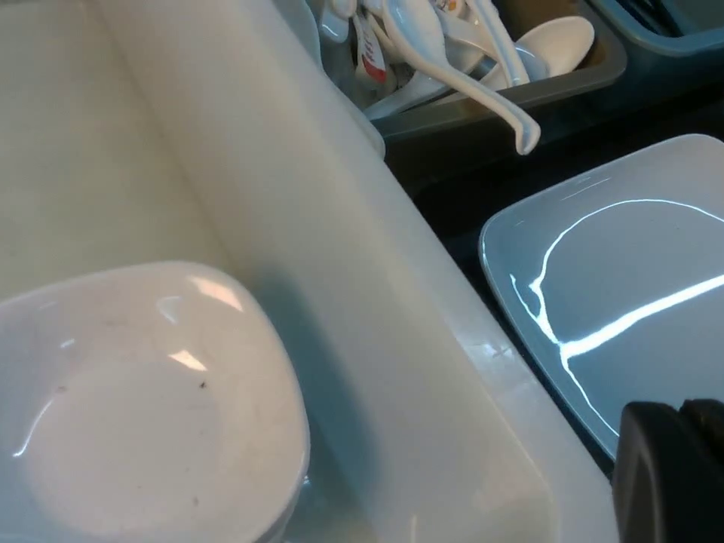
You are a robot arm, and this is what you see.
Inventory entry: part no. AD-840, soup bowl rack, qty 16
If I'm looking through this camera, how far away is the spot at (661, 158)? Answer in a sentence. Relative to the camera, the spot at (661, 158) sits at a depth of 47.2 cm.
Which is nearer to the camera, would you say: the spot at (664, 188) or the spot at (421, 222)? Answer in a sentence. In the comparison between the spot at (664, 188) and the spot at (421, 222), the closer to the camera is the spot at (421, 222).
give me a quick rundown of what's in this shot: A glossy white dish sits in a white tub, with a bin of white spoons and a shiny square-ish plate outside it.
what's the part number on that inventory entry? AD-840
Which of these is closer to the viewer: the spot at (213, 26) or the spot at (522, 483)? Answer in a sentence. Depth-wise, of the spot at (213, 26) and the spot at (522, 483), the nearer is the spot at (522, 483).
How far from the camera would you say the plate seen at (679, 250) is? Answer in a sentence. The distance between the lens and the plate seen at (679, 250) is 43.8 cm.
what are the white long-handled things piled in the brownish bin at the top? spoons
